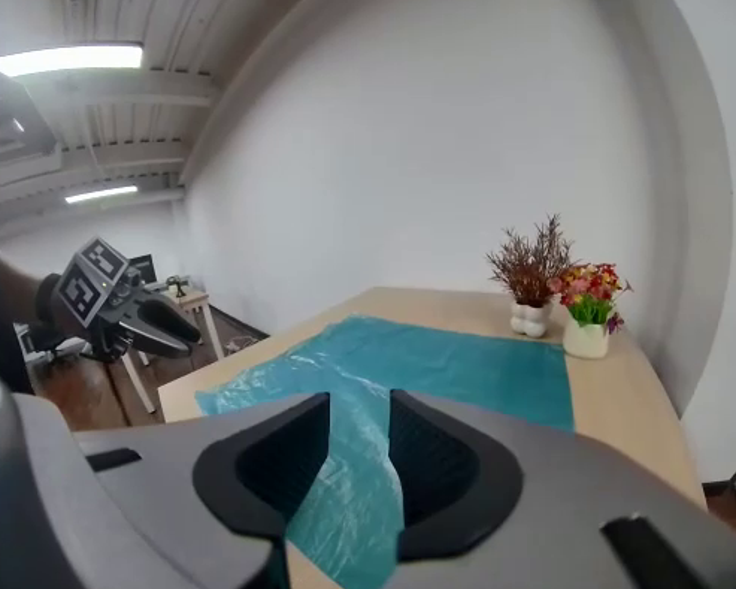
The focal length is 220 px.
What's the z-distance of the surface at (376, 459) from the camera?
A: 29 centimetres B: 14 centimetres
-> A
For this image, is the camera closer to the surface at (379, 214) or not, when compared with the surface at (248, 103)?
A: No B: Yes
-> B
Estimate how far from the lens the surface at (205, 229) is.
A: 407 centimetres B: 283 centimetres
-> B
Camera distance of the surface at (360, 431)?
A: 53 centimetres B: 34 centimetres C: 81 centimetres D: 125 centimetres
-> B
In this picture, how far from the camera is the surface at (508, 166)?
A: 68 centimetres B: 307 centimetres C: 145 centimetres D: 652 centimetres
-> A
